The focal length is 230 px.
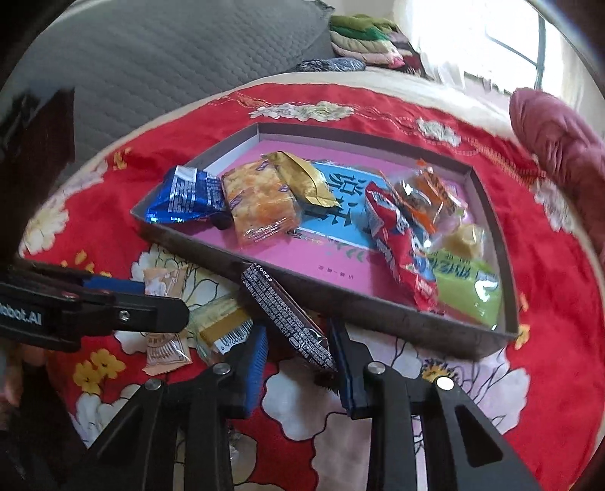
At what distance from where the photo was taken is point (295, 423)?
0.098 m

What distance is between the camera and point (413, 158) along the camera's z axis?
239 mm

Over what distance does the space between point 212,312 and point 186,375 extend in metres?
0.043

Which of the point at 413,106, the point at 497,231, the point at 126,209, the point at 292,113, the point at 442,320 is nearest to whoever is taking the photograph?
the point at 442,320

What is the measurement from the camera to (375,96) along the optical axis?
44.4 centimetres

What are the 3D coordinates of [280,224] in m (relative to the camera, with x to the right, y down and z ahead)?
(-0.014, -0.028, 0.163)

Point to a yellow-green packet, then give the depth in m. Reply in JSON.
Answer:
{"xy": [223, 321], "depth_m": 0.116}

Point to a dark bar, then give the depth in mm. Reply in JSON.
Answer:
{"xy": [287, 314], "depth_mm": 106}

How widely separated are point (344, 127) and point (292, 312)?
0.323 meters

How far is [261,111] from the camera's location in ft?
1.280

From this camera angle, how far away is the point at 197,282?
0.149m

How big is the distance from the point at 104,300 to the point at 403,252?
0.510 feet

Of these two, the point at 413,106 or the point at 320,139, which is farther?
the point at 413,106

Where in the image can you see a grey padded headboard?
(170, 64)

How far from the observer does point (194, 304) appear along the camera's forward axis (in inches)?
5.52

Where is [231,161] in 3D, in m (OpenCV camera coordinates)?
(-0.085, -0.129, 0.262)

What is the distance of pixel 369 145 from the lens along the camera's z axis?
0.831 ft

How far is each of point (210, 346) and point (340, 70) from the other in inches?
53.24

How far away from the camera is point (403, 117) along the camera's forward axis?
0.352 m

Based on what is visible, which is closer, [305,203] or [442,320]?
[442,320]
